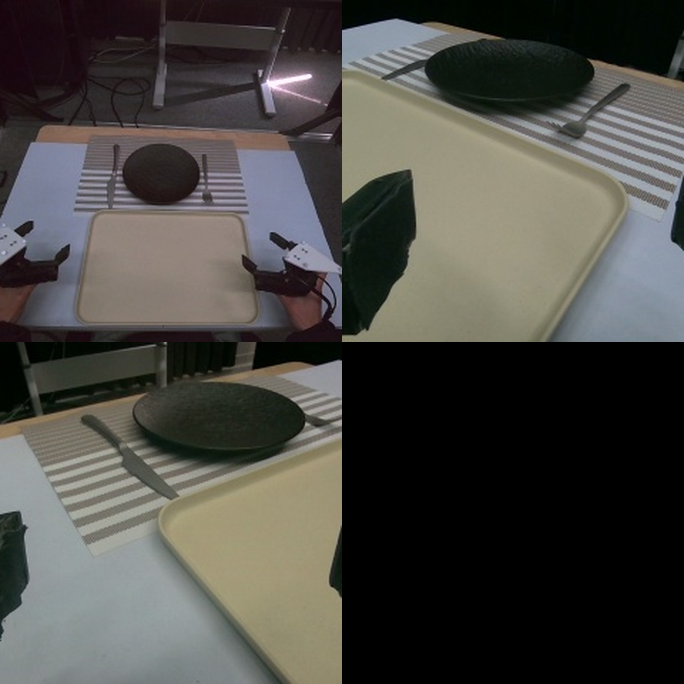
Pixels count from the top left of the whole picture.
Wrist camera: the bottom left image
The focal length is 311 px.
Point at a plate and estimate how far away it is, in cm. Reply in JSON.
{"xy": [217, 412], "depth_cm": 41.5}
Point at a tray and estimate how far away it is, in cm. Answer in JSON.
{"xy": [302, 527], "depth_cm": 24.9}
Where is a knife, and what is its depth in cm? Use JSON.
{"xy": [128, 456], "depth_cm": 34.4}
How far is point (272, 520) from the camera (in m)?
0.256
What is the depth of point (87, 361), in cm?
164.5
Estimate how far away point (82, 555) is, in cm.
23.7
